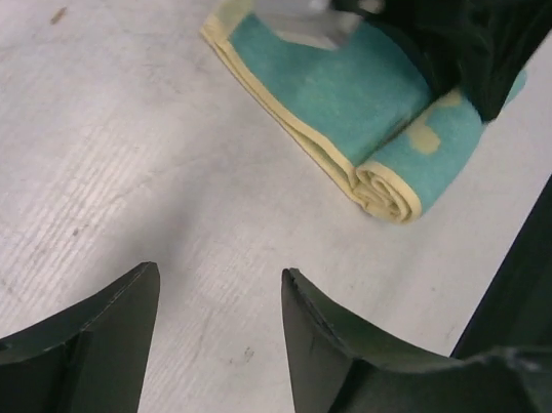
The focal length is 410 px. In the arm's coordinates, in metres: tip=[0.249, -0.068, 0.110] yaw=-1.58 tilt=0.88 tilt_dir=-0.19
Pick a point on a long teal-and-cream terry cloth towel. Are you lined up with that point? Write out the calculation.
Long teal-and-cream terry cloth towel: at (355, 104)
Going straight down, the gripper lands at: (191, 251)
Error right in the image ≈ 0.104 m
Error up in the image ≈ 0.096 m
Image right, in the arm's axes = (cos(yaw), sin(yaw)) = (cos(-1.58), sin(-1.58)) = (-0.009, -1.000)
Image up, in the arm's axes = (-sin(yaw), cos(yaw)) = (1.000, -0.009)
Move = error right · image right + error up · image up = 0.104 · (-0.009, -1.000) + 0.096 · (1.000, -0.009) = (0.095, -0.105) m
Target = tip + move = (0.249, -0.068) + (0.095, -0.105) = (0.344, -0.173) m
Distance to move = √(0.095² + (-0.105)²) = 0.142 m
Lined up (within 0.02 m)? 0.142 ≥ 0.02, so no
